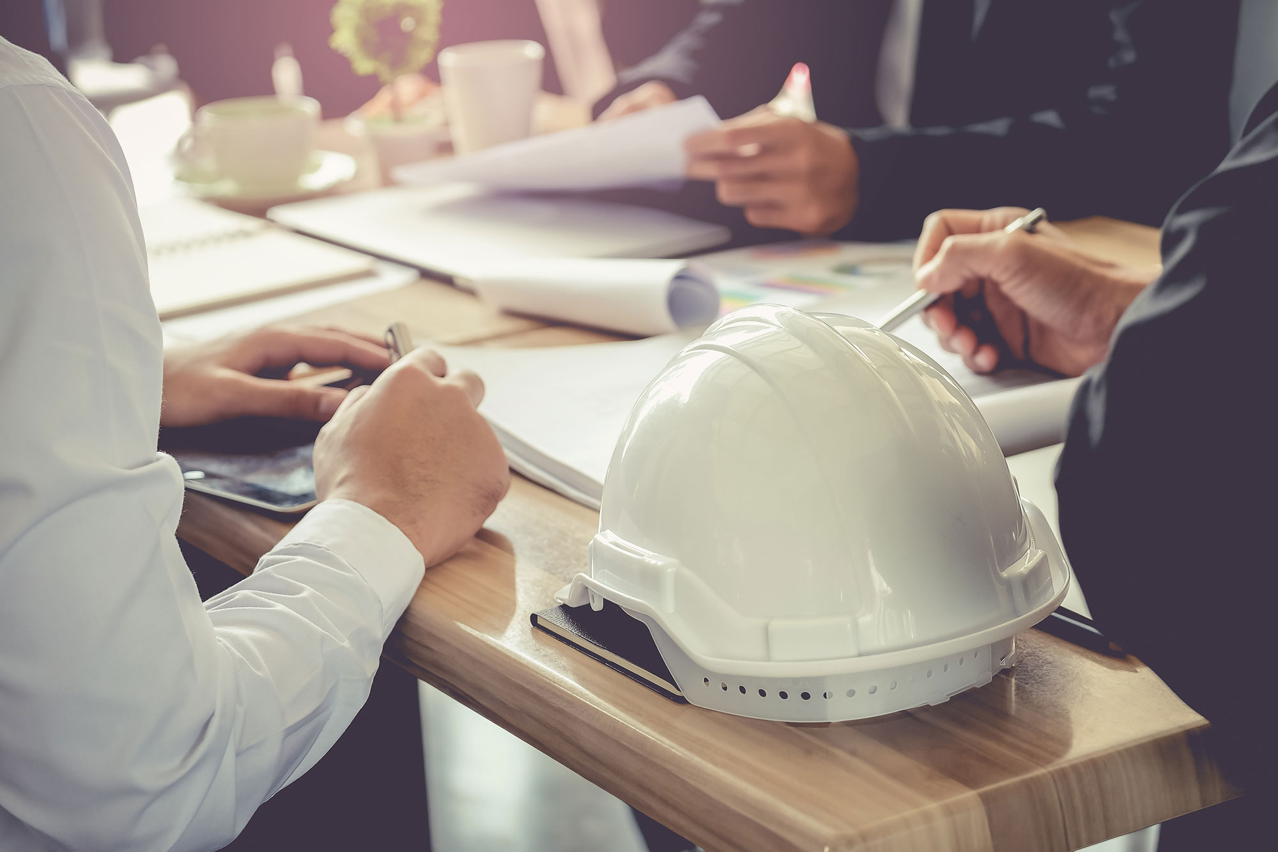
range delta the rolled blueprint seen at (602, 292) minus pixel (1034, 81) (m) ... -0.581
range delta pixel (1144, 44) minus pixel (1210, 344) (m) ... 0.793
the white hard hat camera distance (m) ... 0.704
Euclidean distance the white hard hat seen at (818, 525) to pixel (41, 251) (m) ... 0.379
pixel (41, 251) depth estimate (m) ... 0.722
